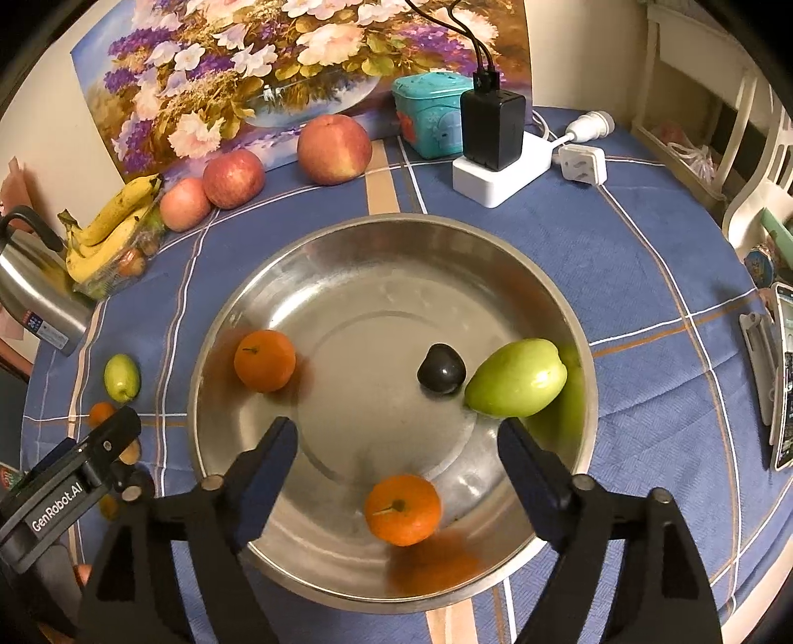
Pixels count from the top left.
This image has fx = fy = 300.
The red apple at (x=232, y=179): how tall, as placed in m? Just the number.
0.056
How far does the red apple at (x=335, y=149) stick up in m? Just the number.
0.061
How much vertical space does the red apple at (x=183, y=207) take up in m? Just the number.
0.052
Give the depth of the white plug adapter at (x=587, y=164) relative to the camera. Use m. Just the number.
0.208
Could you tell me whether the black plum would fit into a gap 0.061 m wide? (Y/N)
Y
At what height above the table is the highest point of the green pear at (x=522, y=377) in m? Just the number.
0.036
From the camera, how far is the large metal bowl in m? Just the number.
0.205
